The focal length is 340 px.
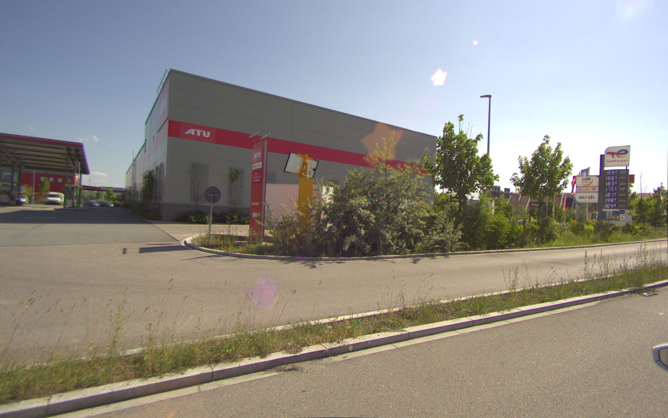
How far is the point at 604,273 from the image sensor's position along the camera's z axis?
26.7ft

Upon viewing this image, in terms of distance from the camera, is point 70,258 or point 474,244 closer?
point 70,258

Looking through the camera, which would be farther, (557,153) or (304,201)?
(557,153)

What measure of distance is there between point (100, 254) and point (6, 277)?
265 centimetres

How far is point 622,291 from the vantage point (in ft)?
23.4

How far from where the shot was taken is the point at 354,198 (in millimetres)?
10371

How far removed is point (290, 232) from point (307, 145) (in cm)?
1632

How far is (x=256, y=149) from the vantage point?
40.6 ft

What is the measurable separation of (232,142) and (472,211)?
55.4ft

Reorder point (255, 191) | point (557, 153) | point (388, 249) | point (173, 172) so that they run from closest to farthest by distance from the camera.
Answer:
point (388, 249)
point (255, 191)
point (557, 153)
point (173, 172)

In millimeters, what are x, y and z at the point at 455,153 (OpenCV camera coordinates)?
(4933, -2306, 14213)

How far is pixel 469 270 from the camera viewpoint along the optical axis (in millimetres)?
8648

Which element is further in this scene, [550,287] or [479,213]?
[479,213]

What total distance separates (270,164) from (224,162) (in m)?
3.36

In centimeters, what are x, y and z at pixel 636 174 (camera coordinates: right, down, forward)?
(2714, -321, 3100)

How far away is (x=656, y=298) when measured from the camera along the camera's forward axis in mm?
6436

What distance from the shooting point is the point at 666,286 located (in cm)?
776

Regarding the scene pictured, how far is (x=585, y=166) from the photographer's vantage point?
3961 cm

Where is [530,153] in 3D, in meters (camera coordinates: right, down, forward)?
(10.52, -3.05, 18.64)

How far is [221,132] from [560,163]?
2100cm

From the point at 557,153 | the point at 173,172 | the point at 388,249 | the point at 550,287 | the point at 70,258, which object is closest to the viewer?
the point at 550,287

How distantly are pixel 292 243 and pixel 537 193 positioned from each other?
15.1 m

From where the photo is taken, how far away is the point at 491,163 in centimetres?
1443
